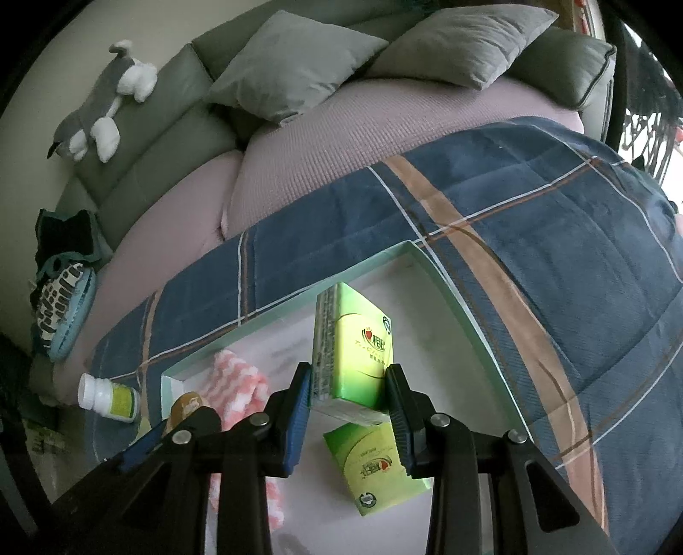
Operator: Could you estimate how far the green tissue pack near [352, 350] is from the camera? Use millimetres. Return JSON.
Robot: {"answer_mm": 110}
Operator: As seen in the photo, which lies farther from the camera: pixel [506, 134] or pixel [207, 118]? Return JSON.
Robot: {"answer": "pixel [207, 118]"}
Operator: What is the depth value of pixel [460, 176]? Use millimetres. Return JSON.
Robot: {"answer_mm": 246}
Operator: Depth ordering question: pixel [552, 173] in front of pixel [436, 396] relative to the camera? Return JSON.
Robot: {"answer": false}
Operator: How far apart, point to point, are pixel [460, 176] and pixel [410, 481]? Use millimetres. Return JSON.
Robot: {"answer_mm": 284}
